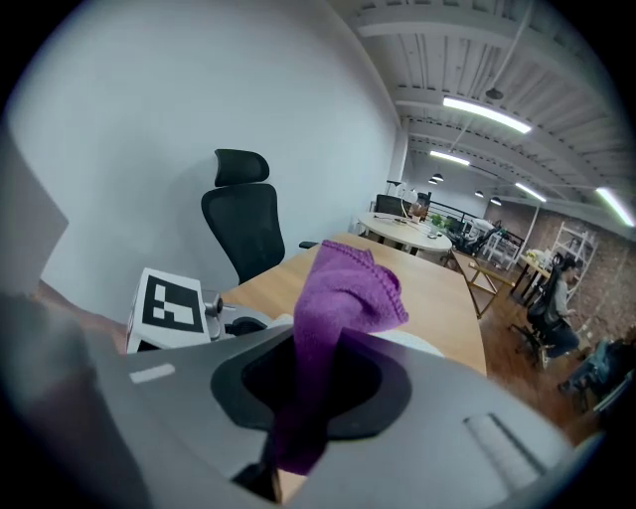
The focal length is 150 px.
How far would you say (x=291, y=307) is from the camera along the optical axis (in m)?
0.418

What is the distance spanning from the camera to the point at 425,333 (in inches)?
14.79

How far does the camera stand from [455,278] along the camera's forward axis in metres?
0.645

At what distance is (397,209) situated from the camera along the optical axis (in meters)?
1.763

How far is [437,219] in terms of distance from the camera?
1282mm

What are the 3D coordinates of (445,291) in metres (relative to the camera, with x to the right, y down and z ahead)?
(0.579, 0.189, 0.551)

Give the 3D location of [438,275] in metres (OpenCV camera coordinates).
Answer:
(0.630, 0.134, 0.659)

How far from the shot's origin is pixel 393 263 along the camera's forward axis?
0.721m

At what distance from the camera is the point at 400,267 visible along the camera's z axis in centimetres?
69.4

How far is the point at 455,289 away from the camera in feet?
1.853

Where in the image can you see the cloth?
(343, 299)
